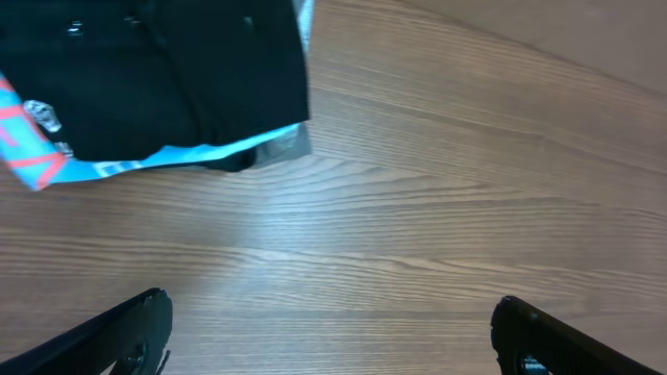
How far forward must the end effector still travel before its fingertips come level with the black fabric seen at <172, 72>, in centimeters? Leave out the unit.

18.3

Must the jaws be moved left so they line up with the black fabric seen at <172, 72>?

yes

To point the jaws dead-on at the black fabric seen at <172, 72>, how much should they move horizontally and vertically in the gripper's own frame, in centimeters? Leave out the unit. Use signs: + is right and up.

[-11.6, 4.1]

